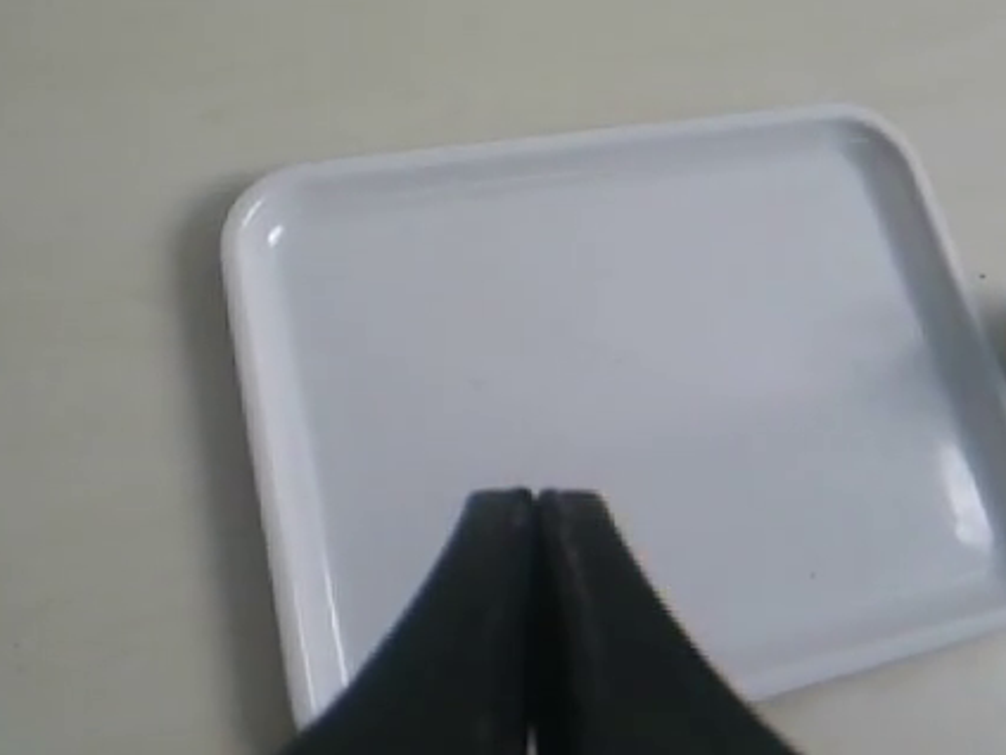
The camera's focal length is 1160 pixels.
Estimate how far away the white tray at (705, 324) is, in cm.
40.3
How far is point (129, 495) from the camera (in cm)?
34.1
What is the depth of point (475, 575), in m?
0.095
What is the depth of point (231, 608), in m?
0.336
